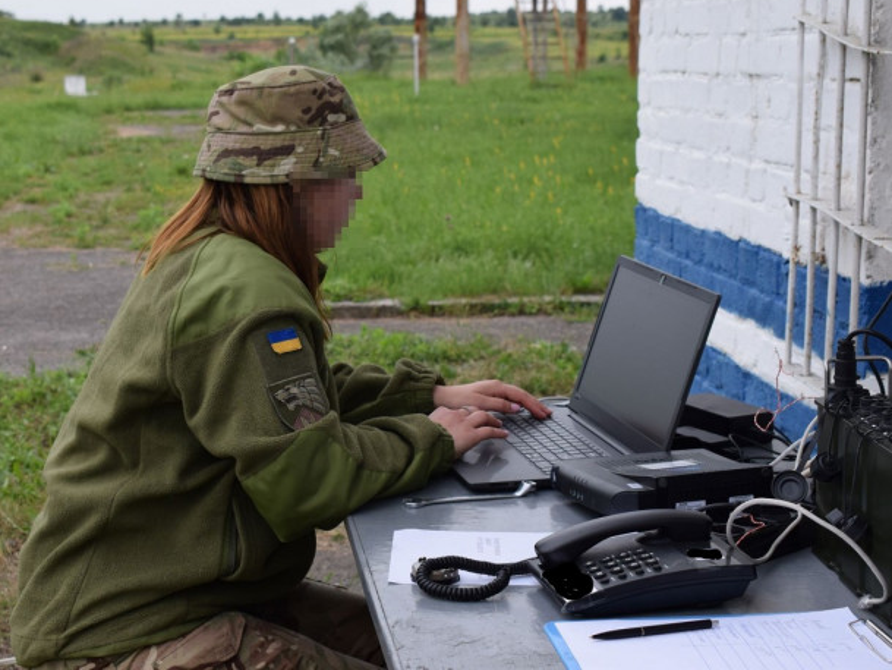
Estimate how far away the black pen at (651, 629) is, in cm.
178.2
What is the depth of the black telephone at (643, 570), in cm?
191.3
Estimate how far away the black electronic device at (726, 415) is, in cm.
268.2
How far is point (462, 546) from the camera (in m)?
2.127
